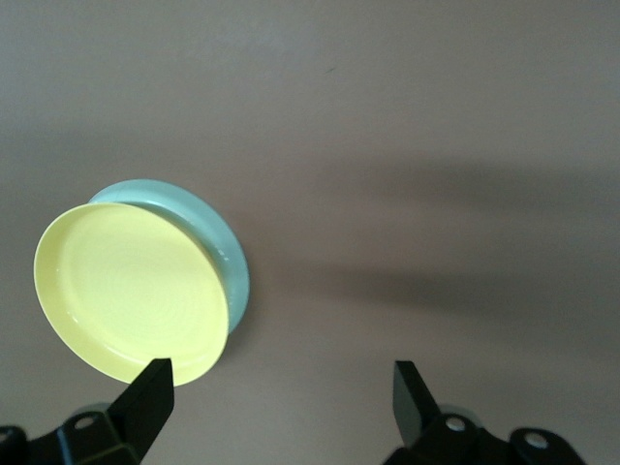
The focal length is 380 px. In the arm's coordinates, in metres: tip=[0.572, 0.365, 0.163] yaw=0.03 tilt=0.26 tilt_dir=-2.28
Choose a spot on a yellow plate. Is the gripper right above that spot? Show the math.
Yellow plate: at (130, 291)
Where the gripper would land: (331, 245)
Offset right in the image ≈ -0.186 m
Offset up in the image ≈ -0.046 m
Image right, in the arm's axes = (cos(yaw), sin(yaw)) = (cos(0.03), sin(0.03)) = (1.000, 0.030)
Image up, in the arm's axes = (-sin(yaw), cos(yaw)) = (-0.030, 1.000)
Move = offset right × image right + offset up × image up = -0.186 × (1.000, 0.030) + (-0.046) × (-0.030, 1.000) = (-0.185, -0.052) m
Goal = tip + move = (0.572, 0.365) + (-0.185, -0.052) = (0.387, 0.313) m
Length of the move = √((-0.185)² + (-0.052)²) = 0.192 m
Lined up (within 0.02 m)? 0.192 ≥ 0.02, so no
